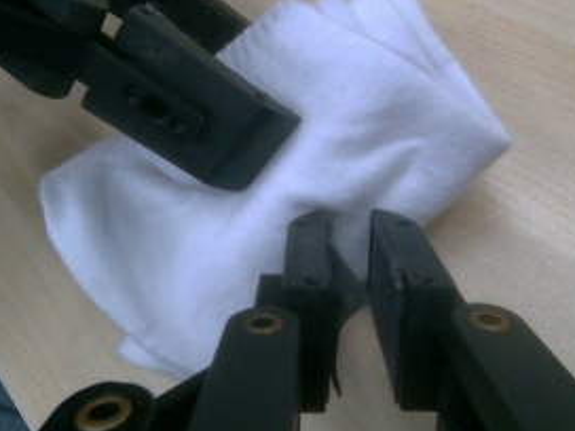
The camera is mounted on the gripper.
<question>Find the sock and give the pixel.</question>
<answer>(366, 113)</answer>
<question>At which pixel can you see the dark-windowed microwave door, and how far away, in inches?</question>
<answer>No dark-windowed microwave door in view, so I can't say.</answer>
